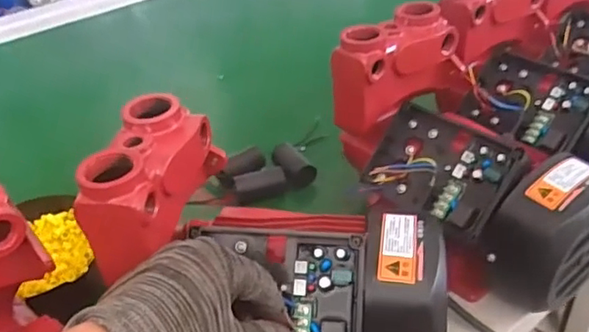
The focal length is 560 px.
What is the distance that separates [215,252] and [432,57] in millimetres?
302

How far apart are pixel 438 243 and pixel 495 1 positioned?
30.3 centimetres

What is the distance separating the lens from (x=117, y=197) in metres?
0.34

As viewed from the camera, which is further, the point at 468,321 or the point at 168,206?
the point at 468,321

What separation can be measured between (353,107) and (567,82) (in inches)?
8.33

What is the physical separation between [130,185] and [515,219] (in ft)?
0.93

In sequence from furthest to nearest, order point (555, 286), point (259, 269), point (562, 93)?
point (562, 93), point (555, 286), point (259, 269)

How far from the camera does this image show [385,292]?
0.38 m

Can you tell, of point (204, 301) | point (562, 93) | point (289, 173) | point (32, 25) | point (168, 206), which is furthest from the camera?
point (32, 25)

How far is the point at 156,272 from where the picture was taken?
0.999ft

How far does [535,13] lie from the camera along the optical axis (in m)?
0.62

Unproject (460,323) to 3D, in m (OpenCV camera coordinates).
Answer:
(0.143, 0.136, 0.484)

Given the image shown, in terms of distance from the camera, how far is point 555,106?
53.8 centimetres

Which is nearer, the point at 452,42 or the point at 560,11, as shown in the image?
the point at 452,42

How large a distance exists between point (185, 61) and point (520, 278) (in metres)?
2.62

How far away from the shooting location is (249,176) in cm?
63.6

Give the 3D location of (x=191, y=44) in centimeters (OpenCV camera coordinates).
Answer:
(-52.5, -61.8, 285.5)

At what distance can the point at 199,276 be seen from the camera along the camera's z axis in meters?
0.30

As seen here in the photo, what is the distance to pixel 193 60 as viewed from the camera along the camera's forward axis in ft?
9.47

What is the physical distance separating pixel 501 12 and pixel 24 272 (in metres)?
0.50

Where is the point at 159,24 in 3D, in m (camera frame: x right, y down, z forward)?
(-0.668, -0.697, 2.770)

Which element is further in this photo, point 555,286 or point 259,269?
point 555,286

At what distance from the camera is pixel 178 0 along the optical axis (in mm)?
2737
